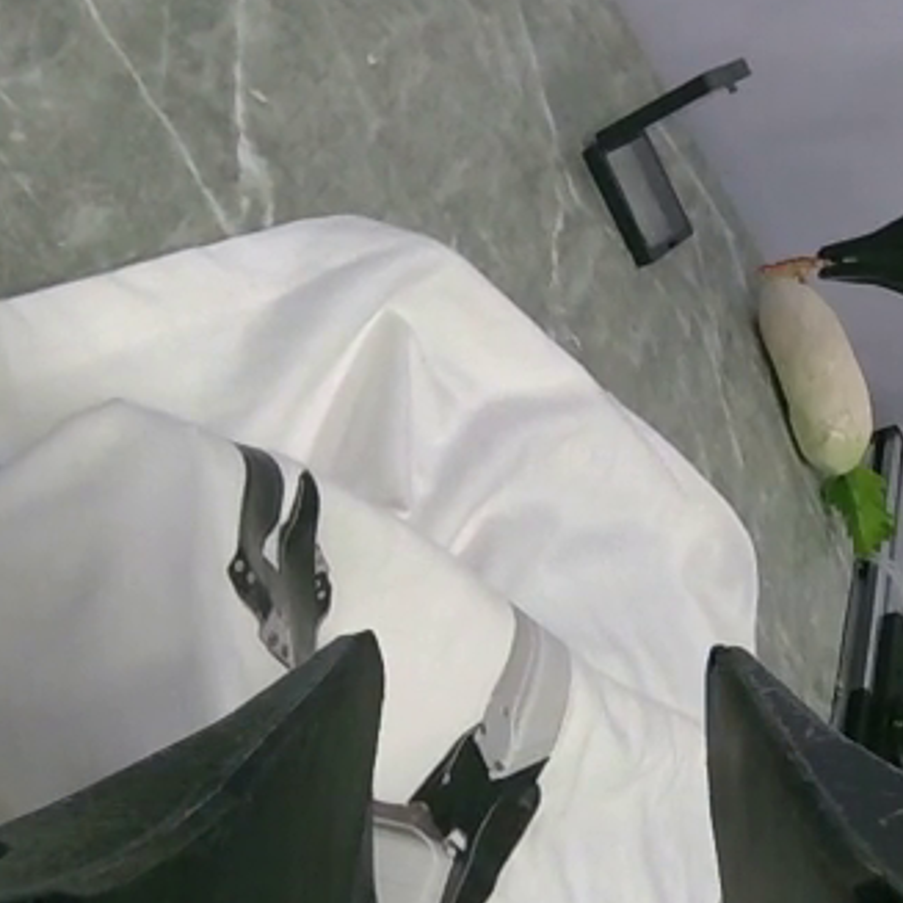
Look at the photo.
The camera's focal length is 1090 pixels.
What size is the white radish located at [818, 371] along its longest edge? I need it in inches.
about 5.0 in

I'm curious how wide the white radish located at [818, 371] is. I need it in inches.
about 2.0 in

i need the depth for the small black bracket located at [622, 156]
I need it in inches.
about 23.4 in

